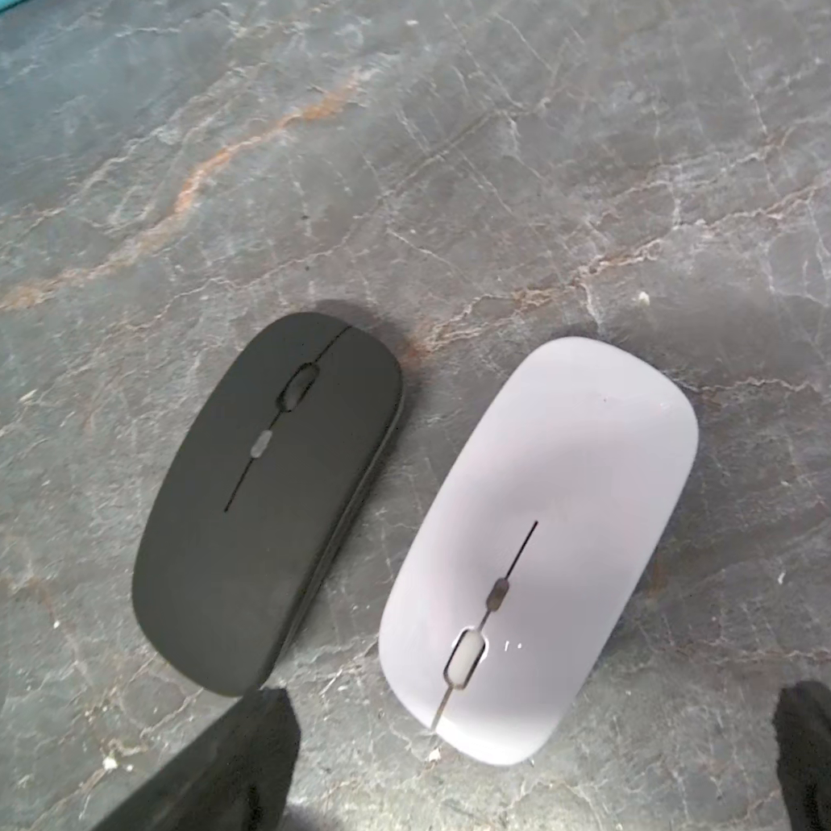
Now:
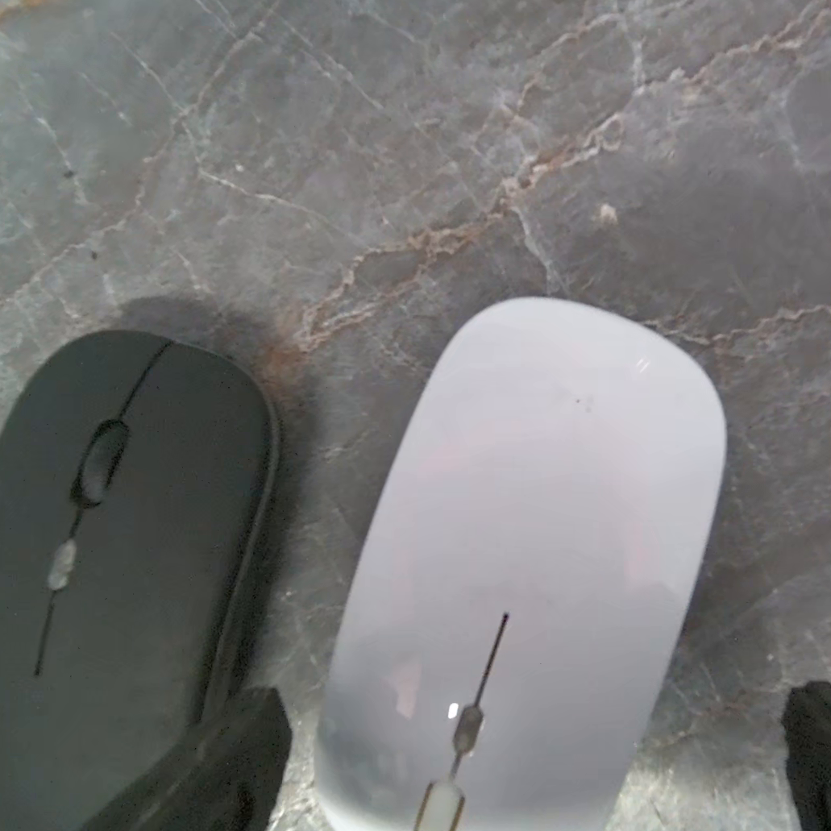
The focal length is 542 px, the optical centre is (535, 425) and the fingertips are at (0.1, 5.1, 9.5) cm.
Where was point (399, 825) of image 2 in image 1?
[433, 667]
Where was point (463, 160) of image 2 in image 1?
[555, 250]
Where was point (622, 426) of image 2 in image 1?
[630, 423]
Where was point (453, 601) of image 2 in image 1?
[503, 512]
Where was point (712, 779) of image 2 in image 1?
[659, 704]
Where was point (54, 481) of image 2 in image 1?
[265, 393]
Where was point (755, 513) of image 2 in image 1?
[716, 511]
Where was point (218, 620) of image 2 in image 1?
[344, 503]
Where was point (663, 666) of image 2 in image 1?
[633, 584]
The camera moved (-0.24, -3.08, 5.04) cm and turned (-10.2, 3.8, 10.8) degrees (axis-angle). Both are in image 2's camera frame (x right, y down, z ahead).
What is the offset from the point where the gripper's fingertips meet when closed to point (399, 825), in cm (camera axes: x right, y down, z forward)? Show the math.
Match in image 1: (433, 667)
Lens distortion: small
With the camera's turn undone = (433, 667) rotated by (10.2, -3.8, -10.8) degrees = (439, 578)
Parallax in y = 578 − 825 = -247 px
Pixels from centre = 578 − 425 = 153 px
Depth = (focal length × move down − pixels from centre × move ahead) ÷ parallax = (542 × (-3.08) − 153 × 5.04) ÷ (-247) = (-1669.36 − 771.12) ÷ (-247) = -2440.48 ÷ (-247) = 9.9 cm
Right of the camera ≈ -2.5 cm
Down from the camera ≈ 6.8 cm
From the fingertips = (right, down, depth) − fingertips = (-2.5, 6.8, 9.9) − (0.1, 5.1, 9.5) = (-2.6, 1.7, 0.4) cm
Would the fingertips close on that exact spot? maybe
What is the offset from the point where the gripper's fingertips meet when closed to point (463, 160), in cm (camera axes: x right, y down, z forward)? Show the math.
Match in image 1: (555, 250)
Lens distortion: small
With the camera's turn undone = (555, 250) rotated by (10.2, -3.8, -10.8) degrees = (474, 139)
Parallax in y = 139 − 160 = -21 px
Pixels from centre = 139 − 425 = -286 px
Depth = (focal length × move down − pixels from centre × move ahead) ÷ parallax = (542 × (-3.08) − (-286) × 5.04) ÷ (-21) = (-1669.36 − (-1441.44)) ÷ (-21) = -227.92 ÷ (-21) = 10.9 cm
Right of the camera ≈ -1.5 cm
Down from the camera ≈ -5.0 cm
From the fingertips = (right, down, depth) − fingertips = (-1.5, -5.0, 10.9) − (0.1, 5.1, 9.5) = (-1.6, -10.1, 1.4) cm
Would the fingertips close on that exact spot? no
